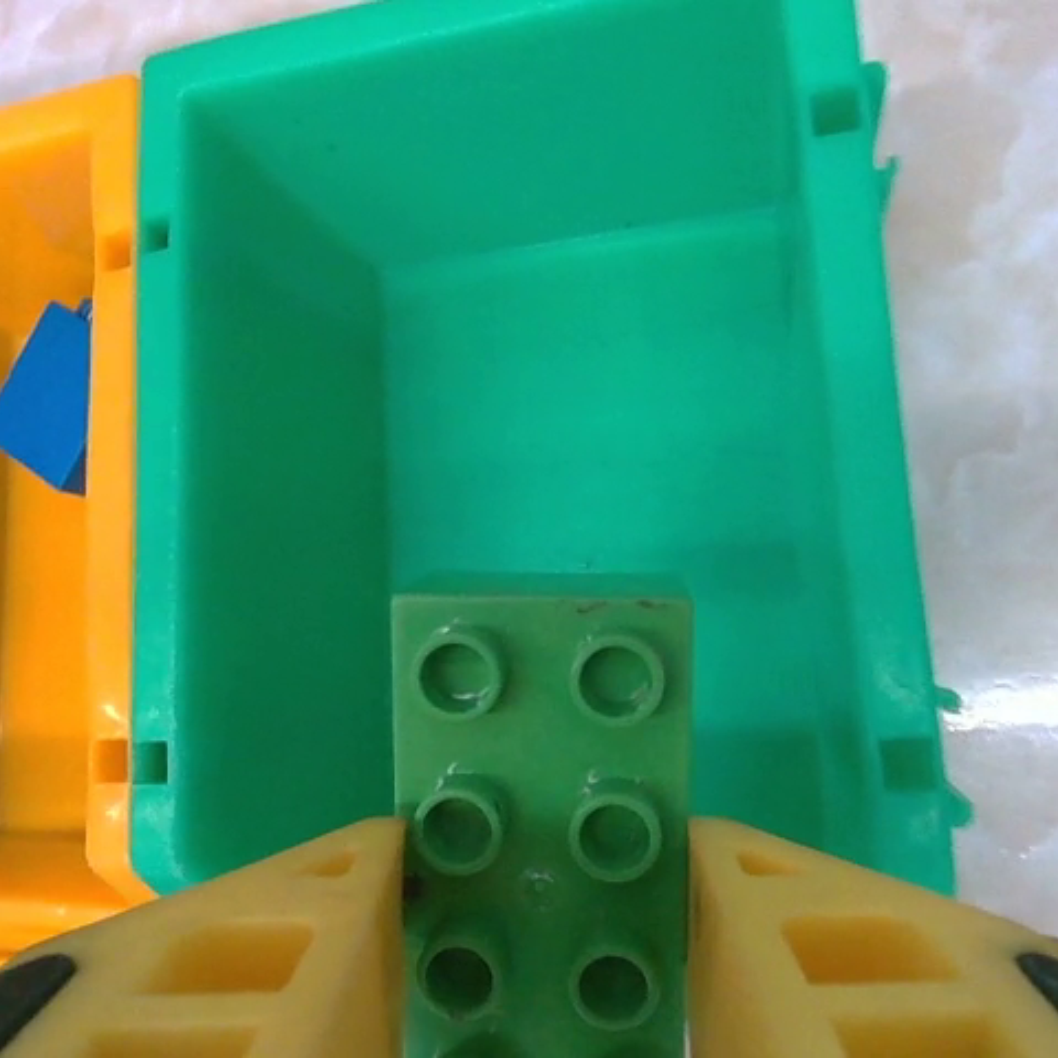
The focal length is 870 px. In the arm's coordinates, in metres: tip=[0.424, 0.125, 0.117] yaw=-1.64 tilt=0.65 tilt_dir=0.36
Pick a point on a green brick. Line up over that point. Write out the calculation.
Green brick: at (545, 664)
Where the gripper would land: (544, 865)
Offset right in the picture ≈ 0.003 m
Offset up in the picture ≈ 0.021 m
Picture right, in the arm's axes = (cos(yaw), sin(yaw)) = (cos(-1.64), sin(-1.64)) = (-0.069, -0.998)
Picture up, in the arm's axes = (-sin(yaw), cos(yaw)) = (0.998, -0.069)
Move = offset right × picture right + offset up × picture up = 0.003 × (-0.069, -0.998) + 0.021 × (0.998, -0.069) = (0.021, -0.004) m
Goal = tip + move = (0.424, 0.125) + (0.021, -0.004) = (0.445, 0.121) m
Distance to move = √(0.021² + (-0.004)²) = 0.021 m
Lined up before the move (within 0.02 m)? 0.021 ≥ 0.02, so no
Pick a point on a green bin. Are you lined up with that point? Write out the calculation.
Green bin: at (583, 375)
Where the gripper would land: (544, 865)
Offset right in the picture ≈ -0.021 m, ignoring height (the point only appears right of the landing spot because of the viewpoint)
Offset up in the picture ≈ 0.088 m
Picture right, in the arm's axes = (cos(yaw), sin(yaw)) = (cos(-1.64), sin(-1.64)) = (-0.069, -0.998)
Picture up, in the arm's axes = (-sin(yaw), cos(yaw)) = (0.998, -0.069)
Move = offset right × picture right + offset up × picture up = -0.021 × (-0.069, -0.998) + 0.088 × (0.998, -0.069) = (0.089, 0.015) m
Goal = tip + move = (0.424, 0.125) + (0.089, 0.015) = (0.513, 0.140) m
Distance to move = √(0.089² + 0.015²) = 0.090 m
Lined up (within 0.02 m)? 0.090 ≥ 0.02, so no
